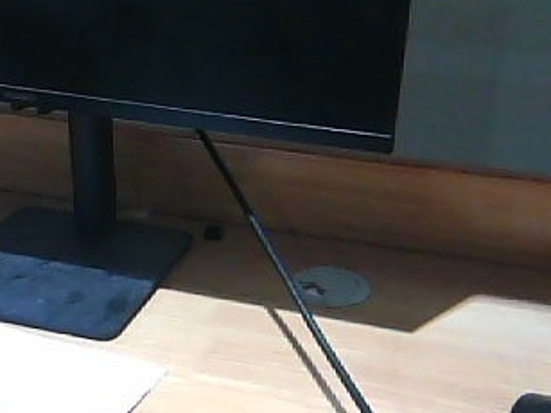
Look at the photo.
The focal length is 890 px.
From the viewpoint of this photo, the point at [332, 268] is 760 millimetres away.
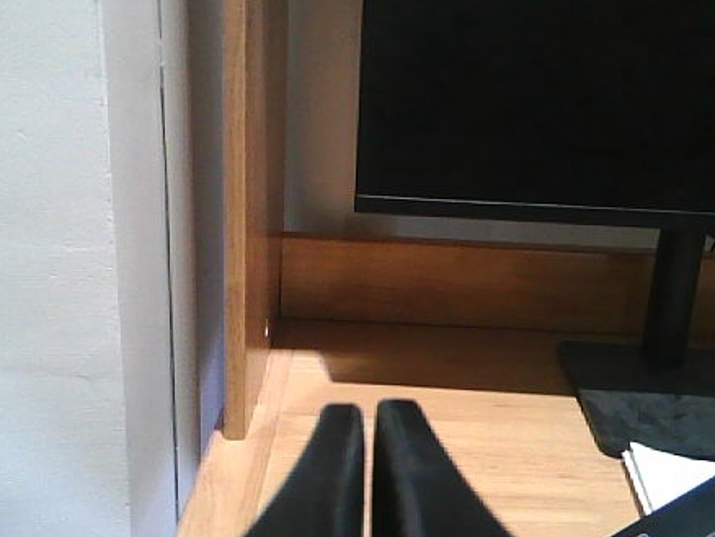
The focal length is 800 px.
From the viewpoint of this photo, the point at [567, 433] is 593 millimetres away.
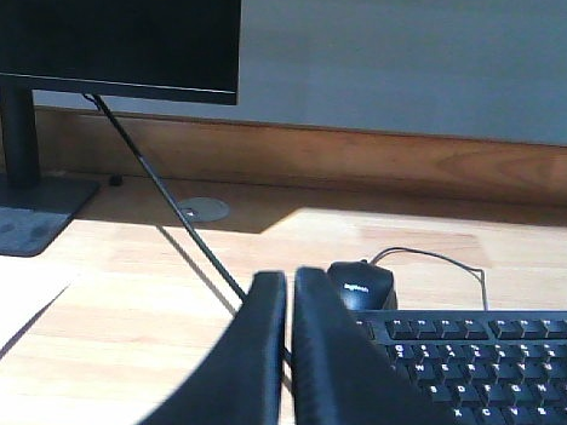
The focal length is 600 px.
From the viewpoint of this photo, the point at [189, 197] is 738 millimetres away.
